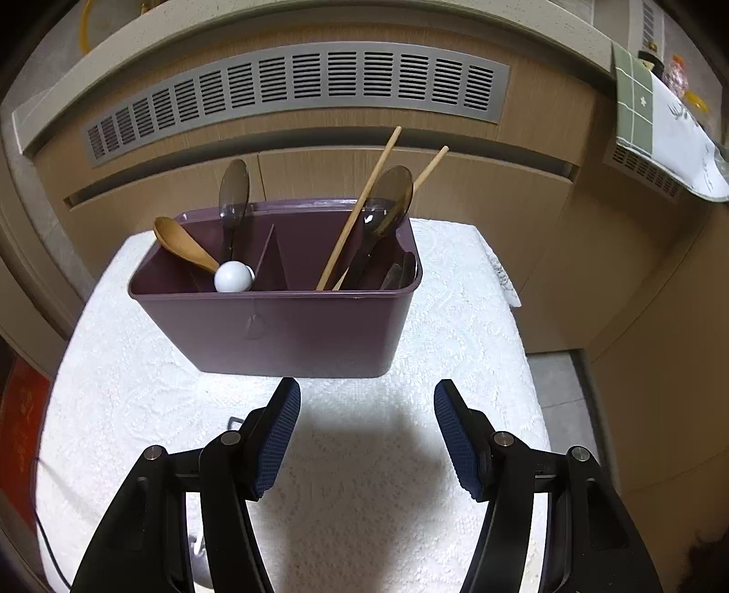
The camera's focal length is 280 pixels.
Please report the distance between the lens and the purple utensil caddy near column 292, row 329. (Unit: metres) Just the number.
0.151
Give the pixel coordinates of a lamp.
lamp not found
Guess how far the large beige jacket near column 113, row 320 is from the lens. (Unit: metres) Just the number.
no large beige jacket visible
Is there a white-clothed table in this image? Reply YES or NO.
YES
